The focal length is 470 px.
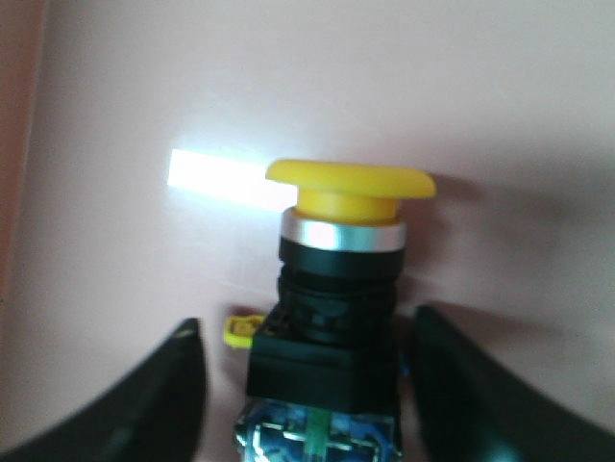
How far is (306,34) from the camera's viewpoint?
5.24 inches

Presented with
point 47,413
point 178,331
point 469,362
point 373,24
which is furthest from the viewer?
point 47,413

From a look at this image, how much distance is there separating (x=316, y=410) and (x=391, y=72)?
3.49 inches

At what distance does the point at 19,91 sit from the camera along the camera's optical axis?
0.451ft

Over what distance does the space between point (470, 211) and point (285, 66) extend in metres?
0.07

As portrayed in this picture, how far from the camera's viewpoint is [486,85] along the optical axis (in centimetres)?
12.7

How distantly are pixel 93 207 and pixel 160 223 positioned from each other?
2.2cm

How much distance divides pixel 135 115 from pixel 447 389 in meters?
0.11

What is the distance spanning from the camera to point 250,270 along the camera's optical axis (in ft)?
0.46

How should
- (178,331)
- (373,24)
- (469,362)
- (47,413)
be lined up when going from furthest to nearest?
(47,413)
(373,24)
(178,331)
(469,362)

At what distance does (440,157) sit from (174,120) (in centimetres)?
7.7

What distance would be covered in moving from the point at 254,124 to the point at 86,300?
7.5 cm

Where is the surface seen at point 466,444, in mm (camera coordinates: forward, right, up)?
(63, 21, -29)

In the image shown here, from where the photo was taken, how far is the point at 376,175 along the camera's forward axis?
0.312 feet

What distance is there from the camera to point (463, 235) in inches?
5.10

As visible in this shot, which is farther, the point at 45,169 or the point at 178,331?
the point at 45,169

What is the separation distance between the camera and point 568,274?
0.414ft

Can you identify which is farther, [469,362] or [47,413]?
[47,413]

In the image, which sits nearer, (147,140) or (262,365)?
(262,365)

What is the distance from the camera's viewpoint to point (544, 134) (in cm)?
12.6

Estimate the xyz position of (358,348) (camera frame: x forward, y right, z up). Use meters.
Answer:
(0.098, 0.011, -0.027)

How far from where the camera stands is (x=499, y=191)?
0.419ft

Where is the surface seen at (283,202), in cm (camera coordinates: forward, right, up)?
(13.6, -0.6, 0.5)
